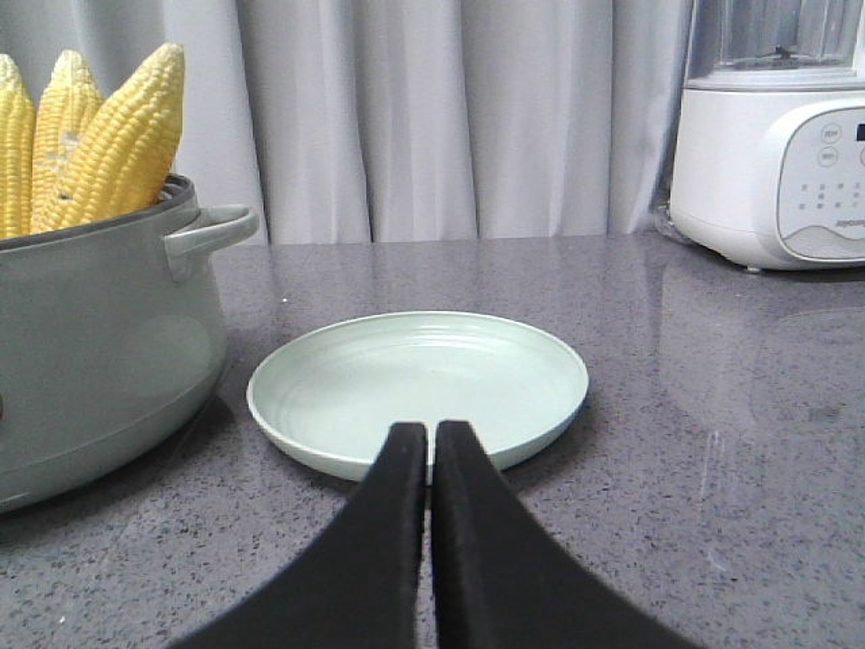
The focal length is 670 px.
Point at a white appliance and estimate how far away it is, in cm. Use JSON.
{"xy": [777, 150], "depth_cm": 56.9}
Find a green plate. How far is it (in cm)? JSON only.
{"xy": [407, 372], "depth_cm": 44.3}
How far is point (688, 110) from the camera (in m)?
0.678
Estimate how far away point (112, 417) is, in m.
0.320
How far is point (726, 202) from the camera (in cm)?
62.4
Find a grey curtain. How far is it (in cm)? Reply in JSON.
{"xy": [473, 122], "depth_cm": 76.7}
